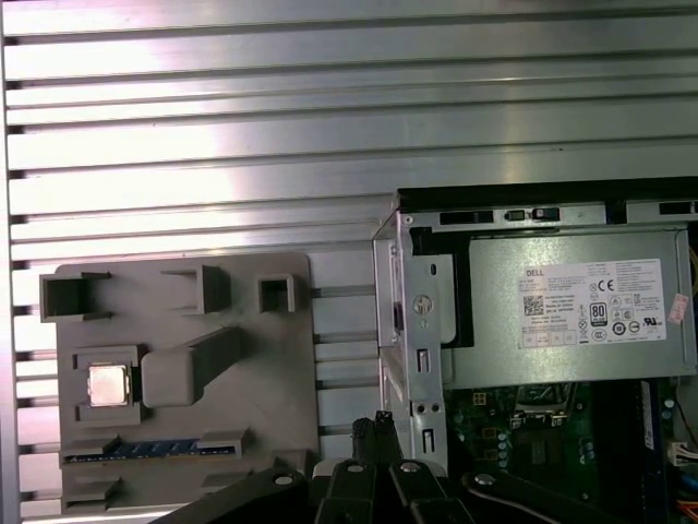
Q: What's the additional depth of point [131, 302] compared with point [377, 428] (centimeters)? A rough figure will do. Spell it out.
A: twenty-two centimetres
Q: What is the depth value of point [132, 156] (centimeters)? A rough figure will do. Spell it out.
A: thirty-eight centimetres
Q: Estimate the real-world distance between point [303, 271] and point [132, 156]. Measure in centimeters. A rough figure will do. Spell it out.
A: eighteen centimetres
Q: Not the pixel distance, the real one: how far is point [93, 457] from point [131, 302] (centimeters)? A rough figure will do. Spell it out.
A: thirteen centimetres
